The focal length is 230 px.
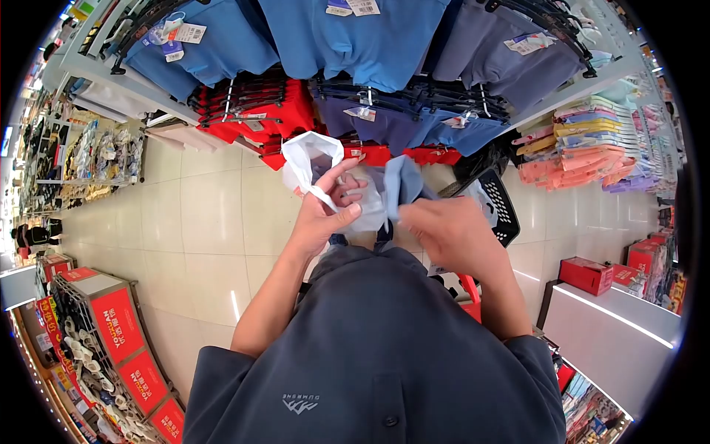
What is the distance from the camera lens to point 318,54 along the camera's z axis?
0.42 meters

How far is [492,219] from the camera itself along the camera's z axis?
1073mm

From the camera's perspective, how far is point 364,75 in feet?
1.48

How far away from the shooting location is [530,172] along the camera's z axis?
81.9 cm

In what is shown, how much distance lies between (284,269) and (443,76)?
0.54m

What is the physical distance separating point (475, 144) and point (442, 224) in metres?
0.75

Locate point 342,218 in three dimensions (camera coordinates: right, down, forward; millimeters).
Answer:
(-3, -2, 297)

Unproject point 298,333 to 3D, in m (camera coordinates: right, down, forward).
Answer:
(-0.062, 0.150, 0.272)

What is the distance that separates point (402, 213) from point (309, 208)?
0.14m

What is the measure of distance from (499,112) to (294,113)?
0.64m

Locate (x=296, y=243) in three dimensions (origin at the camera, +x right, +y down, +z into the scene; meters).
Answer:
(-0.070, 0.034, 0.326)

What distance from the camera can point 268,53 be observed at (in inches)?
15.41

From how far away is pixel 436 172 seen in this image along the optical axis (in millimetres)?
1326

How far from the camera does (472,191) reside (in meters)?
1.03

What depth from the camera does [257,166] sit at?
56.33 inches

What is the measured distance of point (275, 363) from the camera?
221 mm
